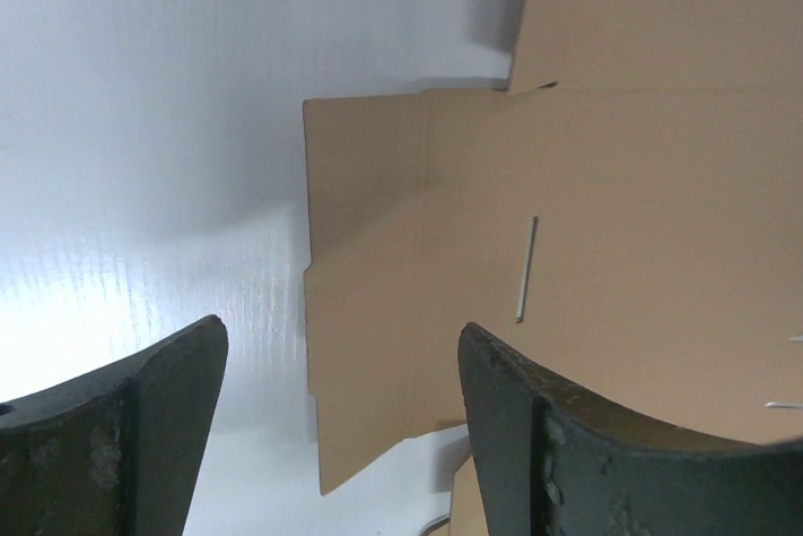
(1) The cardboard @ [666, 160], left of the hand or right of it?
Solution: right
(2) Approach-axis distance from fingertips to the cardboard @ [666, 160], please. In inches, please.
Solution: about 5.1 inches
